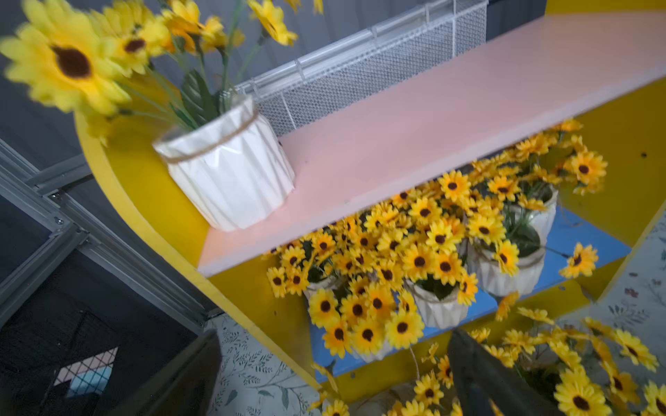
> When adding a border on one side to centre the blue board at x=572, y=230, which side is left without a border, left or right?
Left.
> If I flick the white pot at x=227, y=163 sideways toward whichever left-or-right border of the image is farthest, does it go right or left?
Right.
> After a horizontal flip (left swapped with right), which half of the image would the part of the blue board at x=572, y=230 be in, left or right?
Left.
